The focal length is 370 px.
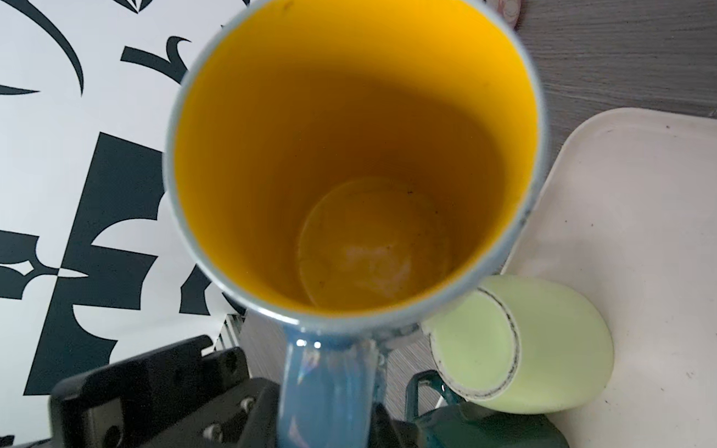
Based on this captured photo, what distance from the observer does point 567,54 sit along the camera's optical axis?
1.027 ft

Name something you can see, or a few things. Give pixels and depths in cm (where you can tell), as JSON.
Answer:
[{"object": "butterfly mug", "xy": [348, 132]}, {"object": "pale green mug", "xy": [555, 345], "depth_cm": 21.0}]

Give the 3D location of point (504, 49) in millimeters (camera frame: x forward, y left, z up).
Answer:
(71, -28, 31)

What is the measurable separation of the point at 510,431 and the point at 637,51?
0.264 m

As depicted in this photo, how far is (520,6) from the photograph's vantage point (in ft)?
1.166

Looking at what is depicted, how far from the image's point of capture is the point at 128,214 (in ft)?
1.865

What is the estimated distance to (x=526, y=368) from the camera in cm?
19.8

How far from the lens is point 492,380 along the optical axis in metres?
0.204

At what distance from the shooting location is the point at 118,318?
618mm

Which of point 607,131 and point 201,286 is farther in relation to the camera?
point 201,286

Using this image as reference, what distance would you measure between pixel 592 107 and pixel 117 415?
1.120 ft

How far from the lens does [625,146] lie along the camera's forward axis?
0.267 metres

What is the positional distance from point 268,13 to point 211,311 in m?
0.715

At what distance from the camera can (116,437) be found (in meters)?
0.116

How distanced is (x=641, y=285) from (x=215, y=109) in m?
0.278

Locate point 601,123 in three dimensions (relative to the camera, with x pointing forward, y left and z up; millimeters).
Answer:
(277, -176, 69)

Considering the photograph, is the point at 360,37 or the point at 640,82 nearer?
the point at 360,37

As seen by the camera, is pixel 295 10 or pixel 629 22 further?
pixel 629 22
